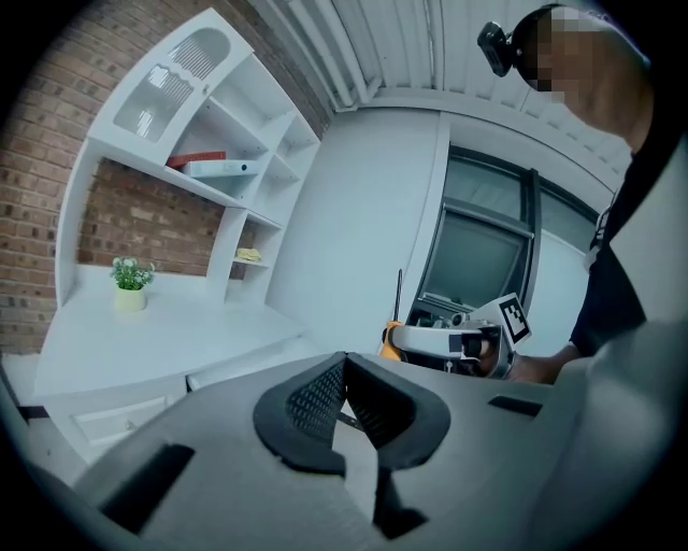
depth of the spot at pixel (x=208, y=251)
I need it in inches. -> Around 32.1 in.
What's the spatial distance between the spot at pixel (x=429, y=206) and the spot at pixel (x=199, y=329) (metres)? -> About 1.397 m apart.
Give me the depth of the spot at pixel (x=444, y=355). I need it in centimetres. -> Looks like 13.7 cm.
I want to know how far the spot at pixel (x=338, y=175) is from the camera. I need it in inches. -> Its depth is about 48.2 in.
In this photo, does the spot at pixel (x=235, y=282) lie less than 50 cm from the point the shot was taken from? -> No
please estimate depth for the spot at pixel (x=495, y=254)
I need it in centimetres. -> It's 110.3 cm away.
